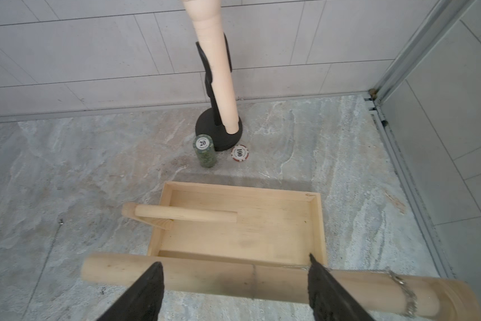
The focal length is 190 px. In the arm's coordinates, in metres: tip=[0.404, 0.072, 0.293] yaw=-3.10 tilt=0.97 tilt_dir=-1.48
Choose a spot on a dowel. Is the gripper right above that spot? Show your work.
Dowel: at (206, 275)
Where the gripper would land: (237, 271)
Offset right in the image ≈ -0.022 m
Offset up in the image ≈ -0.002 m
Image right, in the arm's axes = (cos(yaw), sin(yaw)) = (cos(-3.10), sin(-3.10)) = (-0.999, -0.042)
Image up, in the arm's axes = (-sin(yaw), cos(yaw)) = (0.042, -0.999)
Move = offset right * image right + offset up * image up = -0.022 * (-0.999, -0.042) + (-0.002) * (0.042, -0.999) = (0.022, 0.003) m
Goal = tip + move = (0.404, 0.072) + (0.022, 0.003) = (0.426, 0.075) m
Length of the move = sqrt(0.022^2 + 0.003^2) = 0.022 m
Lined up (within 0.02 m)? 0.022 >= 0.02, so no
